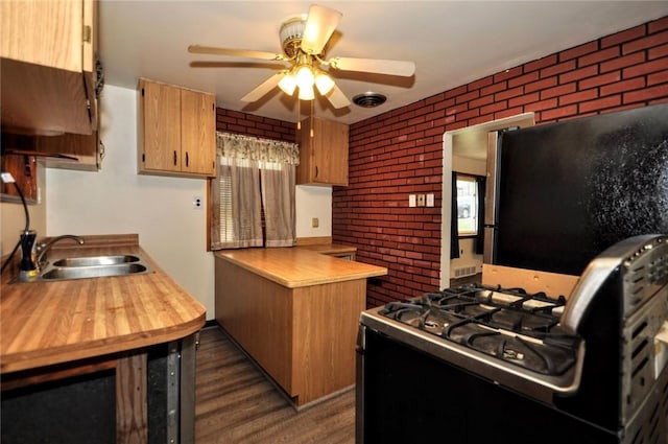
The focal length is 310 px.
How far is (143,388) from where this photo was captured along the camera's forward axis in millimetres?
983

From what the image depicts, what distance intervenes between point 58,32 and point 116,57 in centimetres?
177

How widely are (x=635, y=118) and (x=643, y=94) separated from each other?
2.90 feet

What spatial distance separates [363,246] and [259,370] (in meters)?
1.82

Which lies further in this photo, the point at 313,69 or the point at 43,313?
the point at 313,69

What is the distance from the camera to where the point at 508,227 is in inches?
60.4

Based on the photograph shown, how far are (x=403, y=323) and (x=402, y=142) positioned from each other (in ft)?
8.24

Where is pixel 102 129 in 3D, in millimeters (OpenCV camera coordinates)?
(-2043, -821, 2723)

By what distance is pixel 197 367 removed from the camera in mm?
2502

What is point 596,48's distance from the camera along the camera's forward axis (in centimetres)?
191

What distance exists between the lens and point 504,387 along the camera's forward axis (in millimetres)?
750

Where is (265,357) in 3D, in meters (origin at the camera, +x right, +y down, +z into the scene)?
(-0.51, 1.00, 2.28)

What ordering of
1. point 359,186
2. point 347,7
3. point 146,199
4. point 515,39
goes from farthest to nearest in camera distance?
point 359,186 > point 146,199 > point 515,39 > point 347,7

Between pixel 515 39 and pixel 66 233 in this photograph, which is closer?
pixel 515 39

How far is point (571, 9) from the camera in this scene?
167cm

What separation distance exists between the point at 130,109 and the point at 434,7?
2.70 meters

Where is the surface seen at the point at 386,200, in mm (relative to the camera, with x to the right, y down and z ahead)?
(581, -241, 3395)

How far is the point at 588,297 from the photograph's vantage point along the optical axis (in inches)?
23.5

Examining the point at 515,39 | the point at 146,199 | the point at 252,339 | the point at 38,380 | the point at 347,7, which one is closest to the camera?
the point at 38,380

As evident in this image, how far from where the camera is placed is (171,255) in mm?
3074

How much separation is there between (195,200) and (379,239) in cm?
202

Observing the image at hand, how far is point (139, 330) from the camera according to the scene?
2.85 feet
